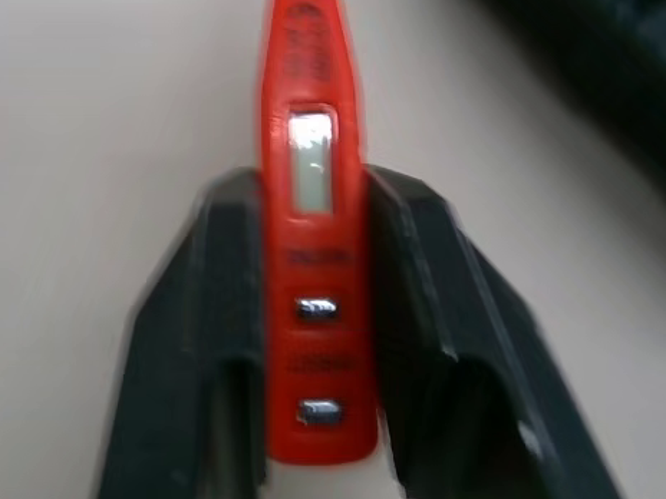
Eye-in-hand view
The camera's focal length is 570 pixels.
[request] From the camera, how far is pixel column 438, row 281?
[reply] Roughly 64 millimetres.
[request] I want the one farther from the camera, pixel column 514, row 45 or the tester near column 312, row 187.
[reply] Pixel column 514, row 45.
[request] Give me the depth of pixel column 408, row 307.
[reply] Roughly 64 millimetres.
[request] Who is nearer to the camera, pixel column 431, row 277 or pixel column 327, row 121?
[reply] Pixel column 431, row 277.
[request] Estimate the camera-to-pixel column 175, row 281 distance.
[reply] Roughly 64 millimetres.
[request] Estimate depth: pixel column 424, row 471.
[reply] Roughly 68 millimetres.
